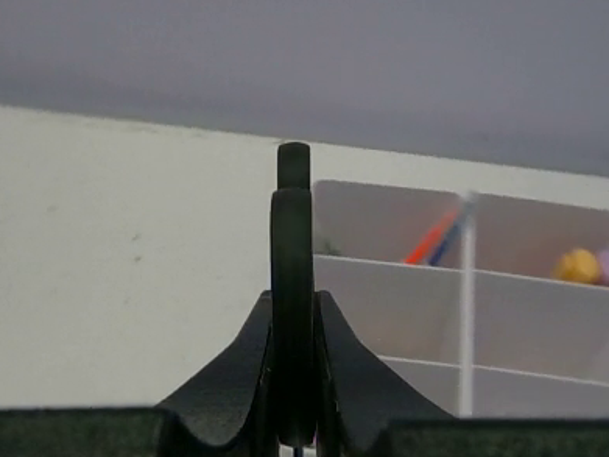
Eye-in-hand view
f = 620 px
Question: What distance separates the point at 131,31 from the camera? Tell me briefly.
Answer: Approximately 64.6 centimeters.

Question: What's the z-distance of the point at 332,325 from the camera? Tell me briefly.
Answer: Around 12.1 centimeters.

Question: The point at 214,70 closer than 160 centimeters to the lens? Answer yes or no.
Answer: Yes.

